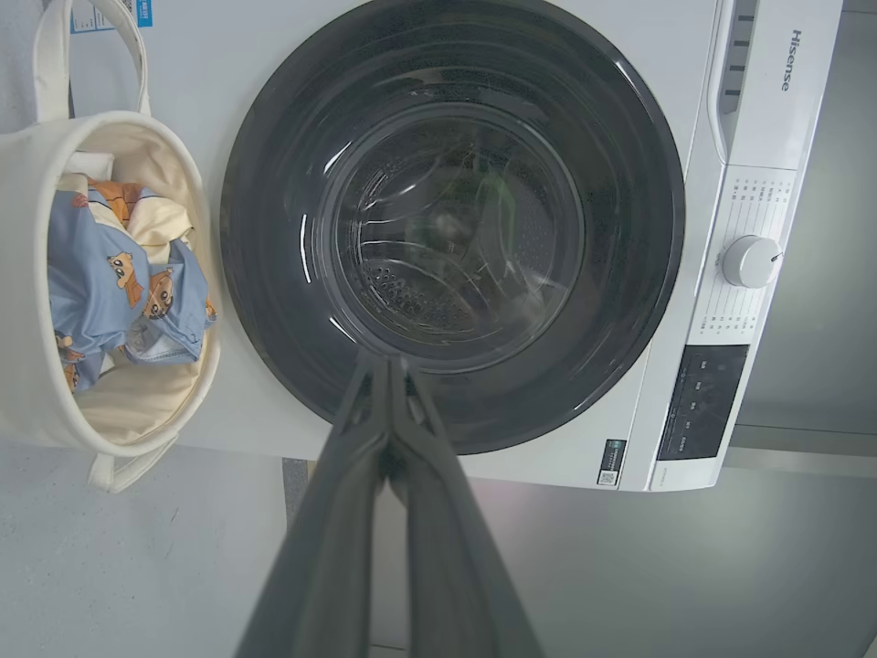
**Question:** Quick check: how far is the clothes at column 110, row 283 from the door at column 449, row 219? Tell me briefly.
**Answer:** Looks like 34.0cm.

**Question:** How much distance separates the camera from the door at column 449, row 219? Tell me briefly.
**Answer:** Around 51.7cm.

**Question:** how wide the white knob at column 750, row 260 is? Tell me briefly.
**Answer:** I'd say 5.2cm.

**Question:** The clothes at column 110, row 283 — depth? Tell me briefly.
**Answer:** Maybe 34.7cm.

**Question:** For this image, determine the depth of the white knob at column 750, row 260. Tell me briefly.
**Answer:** Close to 45.4cm.

